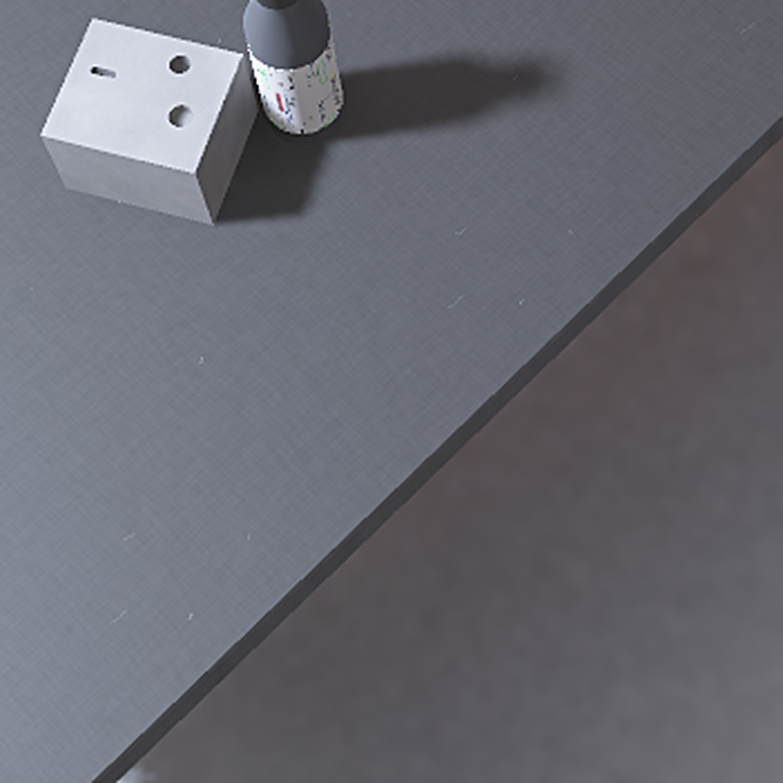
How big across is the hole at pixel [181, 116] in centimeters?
1.5 cm
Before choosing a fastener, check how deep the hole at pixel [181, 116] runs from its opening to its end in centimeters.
0.8 cm
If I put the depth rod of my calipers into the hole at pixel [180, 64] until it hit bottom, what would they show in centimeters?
1.0 cm
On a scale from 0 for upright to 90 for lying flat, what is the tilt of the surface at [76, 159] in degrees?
0°
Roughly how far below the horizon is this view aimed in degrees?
67°
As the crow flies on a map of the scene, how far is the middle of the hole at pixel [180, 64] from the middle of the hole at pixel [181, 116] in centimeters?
3.7 cm
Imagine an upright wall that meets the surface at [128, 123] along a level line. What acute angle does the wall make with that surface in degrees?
90°
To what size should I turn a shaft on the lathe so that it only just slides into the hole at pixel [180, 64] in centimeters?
1.3 cm
